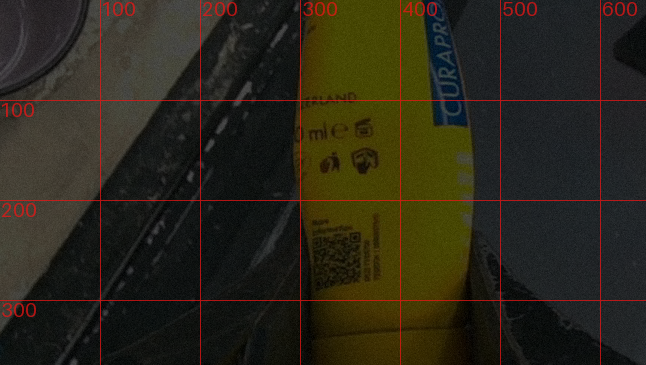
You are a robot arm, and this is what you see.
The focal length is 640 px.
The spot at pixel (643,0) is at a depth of 0.618 metres.
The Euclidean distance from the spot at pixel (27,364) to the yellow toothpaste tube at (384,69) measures 0.285 metres.
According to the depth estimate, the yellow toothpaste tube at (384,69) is 0.122 metres from the camera.
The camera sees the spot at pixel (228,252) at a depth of 0.386 metres.
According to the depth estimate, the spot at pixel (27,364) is 0.340 metres from the camera.
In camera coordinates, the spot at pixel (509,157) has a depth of 0.505 metres.
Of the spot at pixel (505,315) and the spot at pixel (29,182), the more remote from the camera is the spot at pixel (29,182).
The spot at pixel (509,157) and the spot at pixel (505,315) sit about 0.436 metres from each other.
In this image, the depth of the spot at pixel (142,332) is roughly 0.362 metres.
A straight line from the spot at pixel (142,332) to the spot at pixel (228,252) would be 0.060 metres long.
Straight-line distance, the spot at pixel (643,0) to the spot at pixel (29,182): 0.584 metres.
